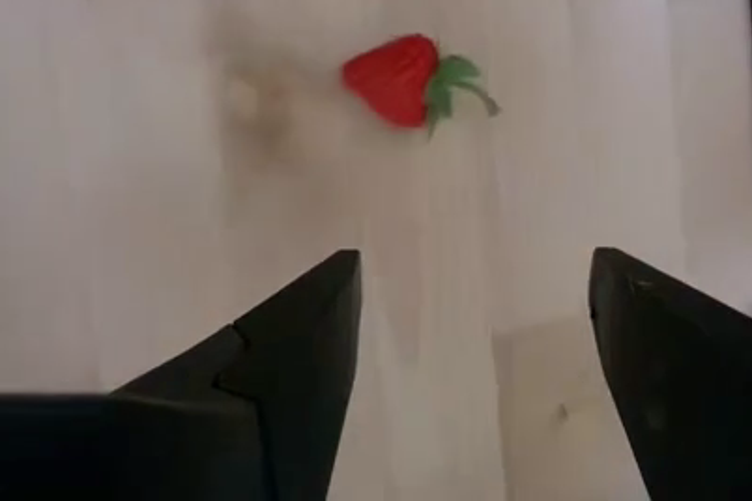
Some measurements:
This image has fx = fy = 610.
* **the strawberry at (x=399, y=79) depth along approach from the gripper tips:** 10.5 cm
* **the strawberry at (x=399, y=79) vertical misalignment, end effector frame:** 1.5 cm up
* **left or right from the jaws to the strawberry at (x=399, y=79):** left
